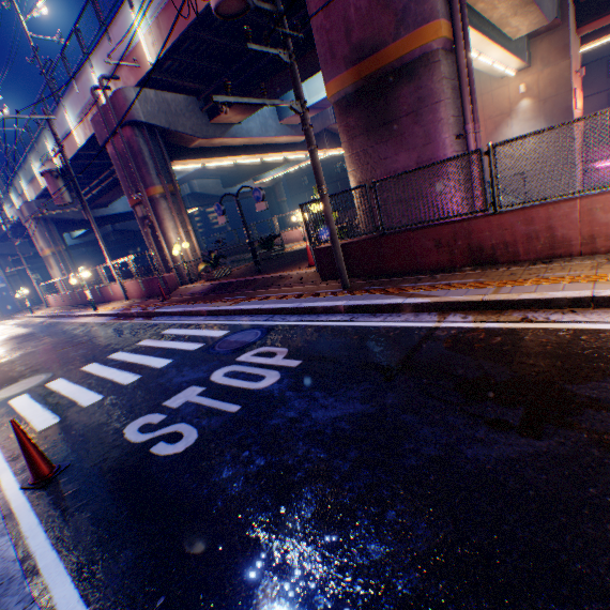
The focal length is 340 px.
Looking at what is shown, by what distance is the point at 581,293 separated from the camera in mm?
4583

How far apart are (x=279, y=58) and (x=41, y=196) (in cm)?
3268

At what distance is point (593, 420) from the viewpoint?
2732mm

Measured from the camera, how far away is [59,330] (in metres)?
17.6

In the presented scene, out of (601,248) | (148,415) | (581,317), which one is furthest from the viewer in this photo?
(601,248)

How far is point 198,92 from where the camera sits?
18.6 m

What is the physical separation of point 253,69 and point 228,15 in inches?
364

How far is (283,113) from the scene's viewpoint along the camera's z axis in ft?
72.9

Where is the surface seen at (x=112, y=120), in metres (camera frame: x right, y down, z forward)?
(-9.10, -8.72, 16.92)

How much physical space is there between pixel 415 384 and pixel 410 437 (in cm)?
93

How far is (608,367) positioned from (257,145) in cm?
2337

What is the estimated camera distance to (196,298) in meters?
14.0

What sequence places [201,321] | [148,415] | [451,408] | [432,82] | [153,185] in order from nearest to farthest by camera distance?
[451,408] < [148,415] < [432,82] < [201,321] < [153,185]

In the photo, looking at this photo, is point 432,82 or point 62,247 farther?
point 62,247

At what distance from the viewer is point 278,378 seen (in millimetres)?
5160

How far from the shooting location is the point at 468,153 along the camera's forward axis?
21.4 feet

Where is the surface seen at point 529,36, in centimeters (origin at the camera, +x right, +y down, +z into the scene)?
(1227, -1457, 1893)

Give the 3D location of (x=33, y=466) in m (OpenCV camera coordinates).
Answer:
(-3.26, 1.95, 4.15)

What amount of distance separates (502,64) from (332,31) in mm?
13516

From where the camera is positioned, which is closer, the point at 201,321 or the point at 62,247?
the point at 201,321

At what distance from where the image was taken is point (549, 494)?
223 cm

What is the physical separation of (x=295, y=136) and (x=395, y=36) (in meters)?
16.7

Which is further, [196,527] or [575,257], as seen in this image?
[575,257]
